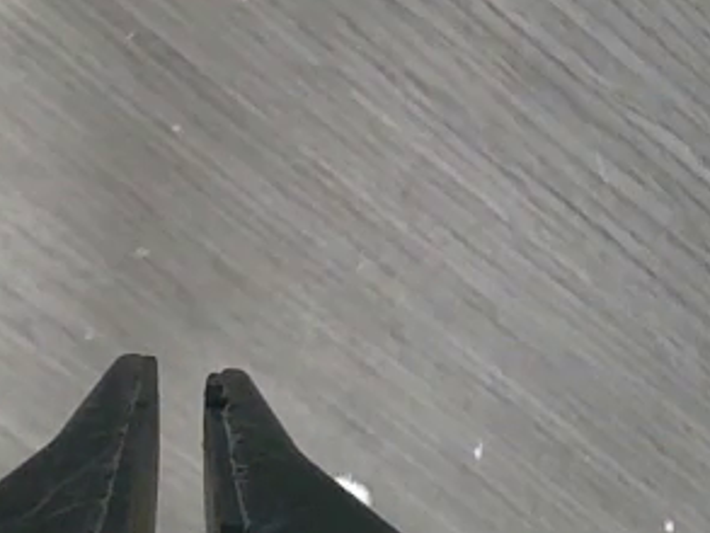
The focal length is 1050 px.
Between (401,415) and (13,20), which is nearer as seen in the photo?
(13,20)

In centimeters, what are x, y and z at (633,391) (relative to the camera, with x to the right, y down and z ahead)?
(5.4, 2.5, 21.6)

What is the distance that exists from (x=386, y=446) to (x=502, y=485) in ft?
0.085

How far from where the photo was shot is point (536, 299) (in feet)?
0.679

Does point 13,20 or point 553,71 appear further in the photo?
point 553,71

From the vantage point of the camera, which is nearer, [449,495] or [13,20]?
[13,20]

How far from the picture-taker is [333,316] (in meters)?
0.200

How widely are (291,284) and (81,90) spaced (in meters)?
0.053

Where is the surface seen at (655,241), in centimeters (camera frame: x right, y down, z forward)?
(5.5, -0.5, 20.8)

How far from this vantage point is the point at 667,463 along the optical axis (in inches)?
8.76

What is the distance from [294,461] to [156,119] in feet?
0.319

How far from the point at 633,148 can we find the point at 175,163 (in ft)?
0.276

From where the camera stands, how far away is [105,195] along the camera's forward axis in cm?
18.5

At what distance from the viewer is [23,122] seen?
17.9 cm

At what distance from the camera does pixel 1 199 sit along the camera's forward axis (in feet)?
0.597

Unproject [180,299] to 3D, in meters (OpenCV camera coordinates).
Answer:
(-0.033, 0.006, 0.193)

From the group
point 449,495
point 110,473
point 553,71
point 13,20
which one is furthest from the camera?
point 449,495

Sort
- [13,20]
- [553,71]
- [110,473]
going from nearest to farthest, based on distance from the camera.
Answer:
[110,473] < [13,20] < [553,71]

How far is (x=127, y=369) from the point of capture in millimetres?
138

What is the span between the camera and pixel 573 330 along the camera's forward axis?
0.690ft

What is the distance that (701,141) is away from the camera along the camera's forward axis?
0.204 meters

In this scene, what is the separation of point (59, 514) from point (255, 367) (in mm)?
114

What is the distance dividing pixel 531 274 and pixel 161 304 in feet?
0.230
